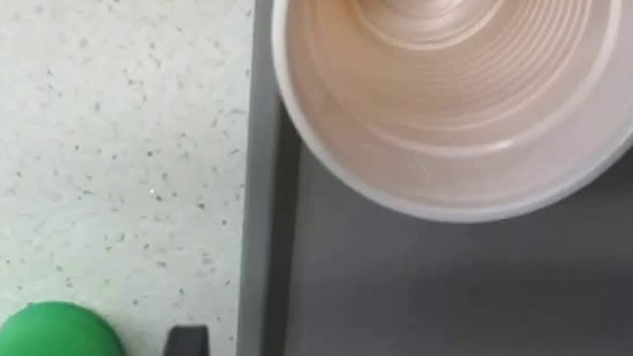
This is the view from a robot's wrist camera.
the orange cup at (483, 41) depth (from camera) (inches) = 12
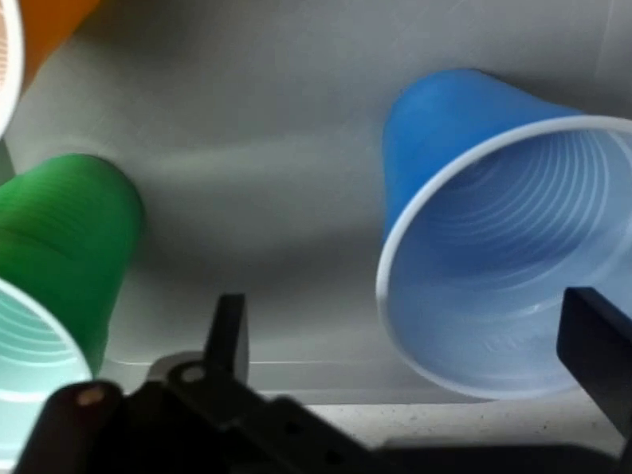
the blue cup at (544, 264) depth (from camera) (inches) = 9
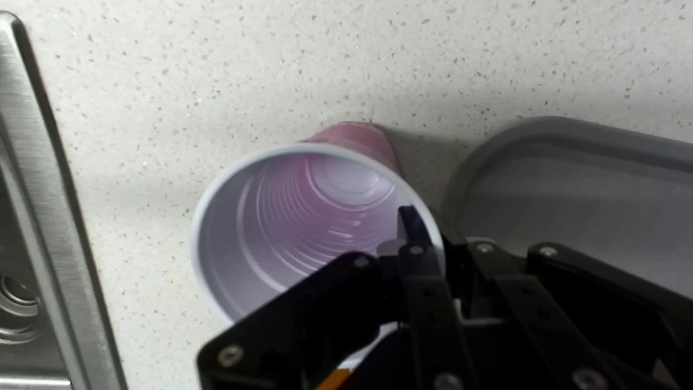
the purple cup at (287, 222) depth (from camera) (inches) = 8
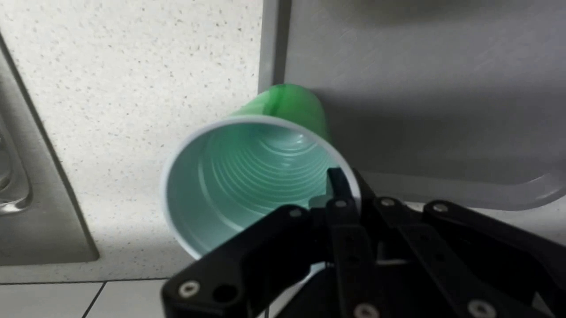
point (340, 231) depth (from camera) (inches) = 4
